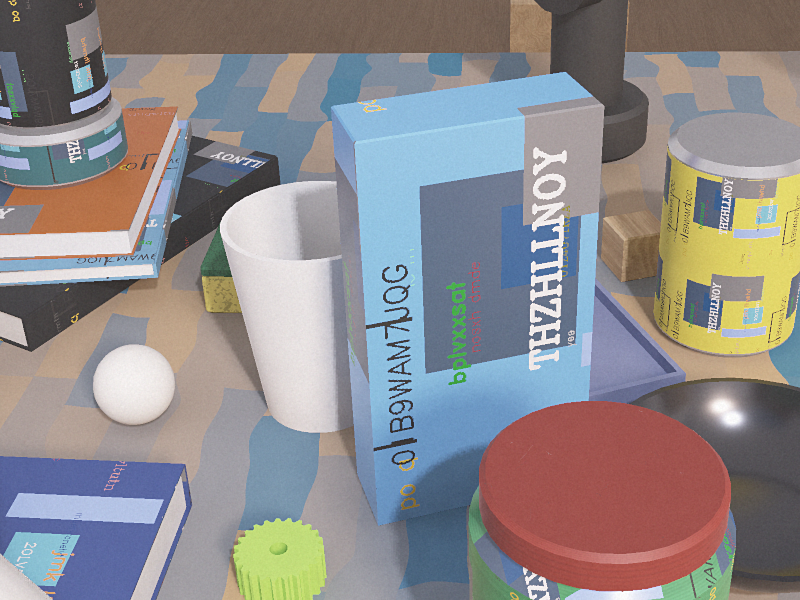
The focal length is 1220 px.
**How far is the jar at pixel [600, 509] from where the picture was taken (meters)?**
About 0.368 meters.

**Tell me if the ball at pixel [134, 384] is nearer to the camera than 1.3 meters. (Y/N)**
Y.

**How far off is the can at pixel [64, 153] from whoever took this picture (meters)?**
About 0.716 meters.

